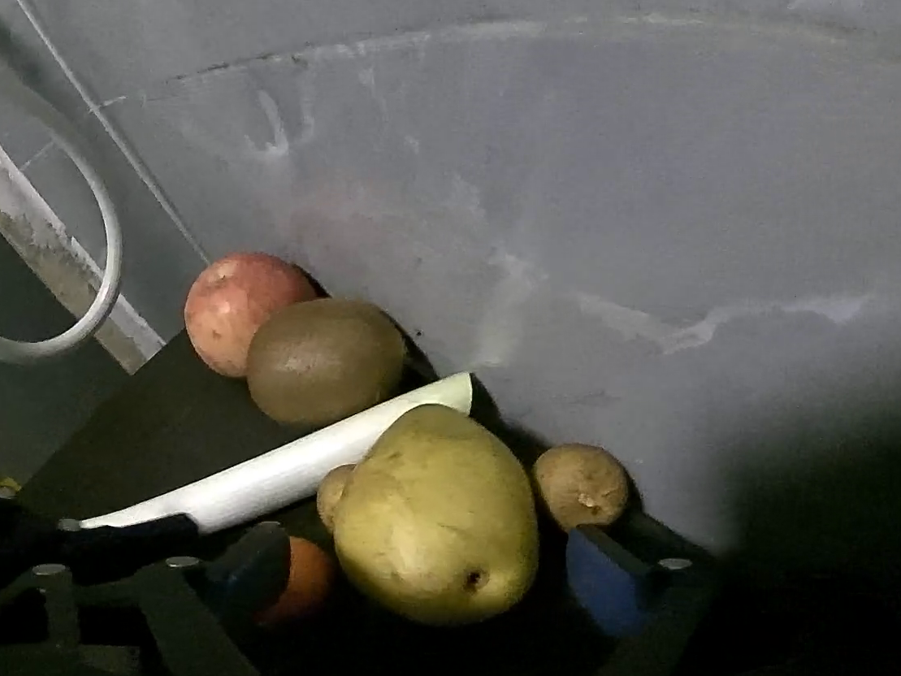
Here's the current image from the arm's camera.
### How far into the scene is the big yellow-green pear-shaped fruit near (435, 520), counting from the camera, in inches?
4.8 inches

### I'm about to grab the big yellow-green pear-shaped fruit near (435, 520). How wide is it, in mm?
47 millimeters

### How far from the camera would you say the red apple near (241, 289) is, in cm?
26.5 centimeters

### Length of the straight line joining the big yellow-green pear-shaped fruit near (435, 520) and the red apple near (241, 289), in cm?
18.1 centimeters

